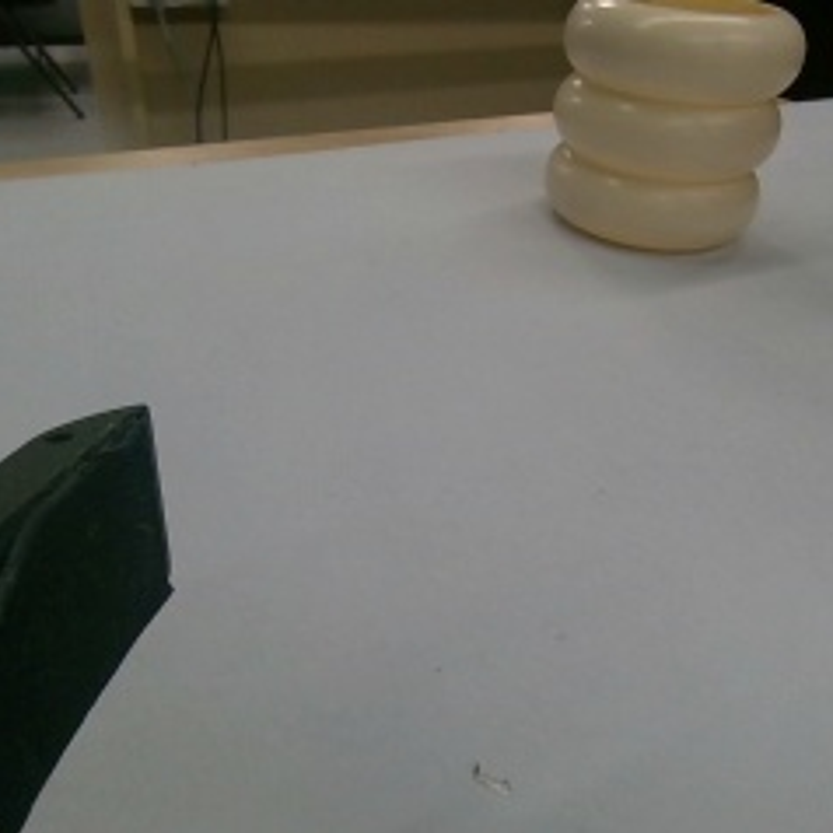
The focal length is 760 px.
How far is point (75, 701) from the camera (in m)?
0.071
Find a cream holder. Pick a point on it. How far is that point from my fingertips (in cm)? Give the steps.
Where the fingertips would meet: at (522, 434), depth ≈ 11.2 cm
Cream holder: at (684, 61), depth ≈ 30.3 cm
Ahead = object depth - fingertip depth = 30.3 - 11.2 = 19.1 cm
Right of the fingertips ≈ 8.2 cm
Down from the fingertips ≈ -14.6 cm
Straight-line distance = √(ahead² + right² + down²) = √(19.1² + 8.2² + (-14.6)²) = 25.4 cm
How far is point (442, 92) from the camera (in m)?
1.586
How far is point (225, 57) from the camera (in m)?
1.427
